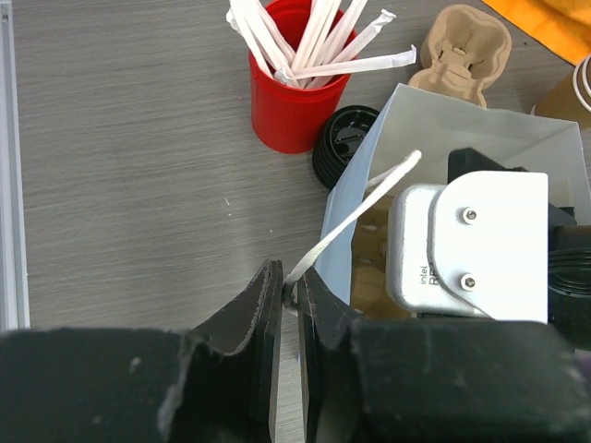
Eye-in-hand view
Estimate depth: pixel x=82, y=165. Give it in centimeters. I'd estimate 45.1cm.
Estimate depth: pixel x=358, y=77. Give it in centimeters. I'd estimate 51.2cm.
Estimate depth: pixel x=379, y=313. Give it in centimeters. I'd estimate 42.5cm.
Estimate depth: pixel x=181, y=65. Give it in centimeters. I'd estimate 49.0cm.
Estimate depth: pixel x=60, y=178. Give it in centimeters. I'd estimate 44.5cm.
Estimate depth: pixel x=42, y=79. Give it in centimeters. I'd estimate 46.7cm.
